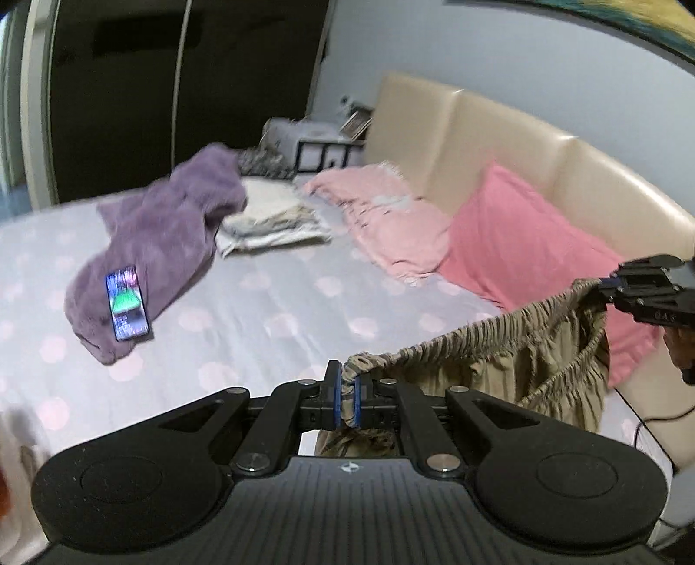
the depth at the pink pillow at (534, 244), in inches? Round it. Digits only. 30
the depth at the bed at (269, 322), in inches? Round it. Digits only. 25
the depth at pixel (171, 99), in inches? Round it. Digits only. 60
the depth at pixel (618, 373), in inches? Round it. Digits only. 22
the depth at the cream headboard at (499, 131), in inches? Round it. Digits only. 34
the depth at the phone at (127, 302), in inches? Round it. Digits only. 20
How far from the camera would you say pixel (533, 151) is, in inches? Round it. Digits only. 31
